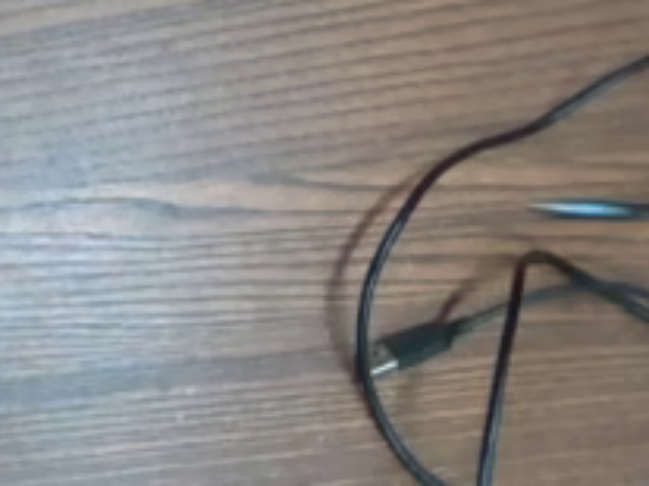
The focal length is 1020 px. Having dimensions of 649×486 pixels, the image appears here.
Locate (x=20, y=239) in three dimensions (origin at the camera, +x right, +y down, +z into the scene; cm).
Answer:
(-11.8, -0.1, 38.4)

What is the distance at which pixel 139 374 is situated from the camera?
399mm

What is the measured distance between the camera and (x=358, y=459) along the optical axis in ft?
1.428

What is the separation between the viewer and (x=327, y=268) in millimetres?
439

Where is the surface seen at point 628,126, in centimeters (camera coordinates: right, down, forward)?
(14.0, -5.5, 51.5)

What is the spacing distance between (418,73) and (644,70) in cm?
12.2

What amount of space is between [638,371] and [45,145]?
11.31 inches

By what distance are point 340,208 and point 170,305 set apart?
3.42 inches

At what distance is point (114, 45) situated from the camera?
41.0cm

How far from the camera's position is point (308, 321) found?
1.420 feet

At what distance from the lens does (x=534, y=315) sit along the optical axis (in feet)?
1.573

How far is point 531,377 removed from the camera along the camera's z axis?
1.558 ft

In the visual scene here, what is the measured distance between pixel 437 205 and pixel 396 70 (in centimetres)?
6.2

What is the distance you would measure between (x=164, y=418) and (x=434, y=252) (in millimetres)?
141

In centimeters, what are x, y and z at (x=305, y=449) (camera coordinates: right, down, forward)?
(-0.9, 8.4, 42.5)

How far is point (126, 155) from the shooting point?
407 mm

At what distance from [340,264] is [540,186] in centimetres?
10.8

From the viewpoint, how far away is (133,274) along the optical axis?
1.320 ft
